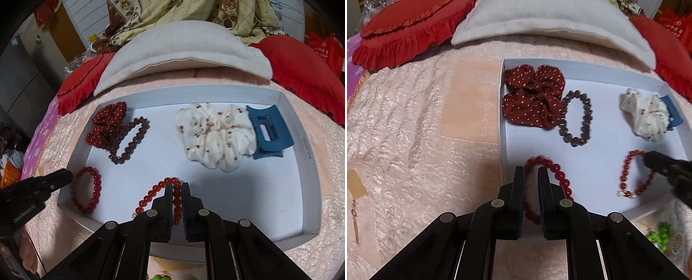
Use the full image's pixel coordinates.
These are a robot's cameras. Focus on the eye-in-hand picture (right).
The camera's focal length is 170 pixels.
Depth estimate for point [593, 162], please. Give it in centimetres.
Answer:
Point [593, 162] sits about 17.3 cm away.
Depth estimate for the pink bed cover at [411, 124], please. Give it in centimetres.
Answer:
The pink bed cover at [411, 124] sits about 17.6 cm away.
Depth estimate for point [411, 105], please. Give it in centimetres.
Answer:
Point [411, 105] sits about 18.8 cm away.
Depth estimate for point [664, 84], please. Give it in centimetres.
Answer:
Point [664, 84] sits about 23.1 cm away.
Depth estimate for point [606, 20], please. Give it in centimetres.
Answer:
Point [606, 20] sits about 21.4 cm away.
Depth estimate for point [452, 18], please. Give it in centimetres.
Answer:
Point [452, 18] sits about 22.2 cm away.
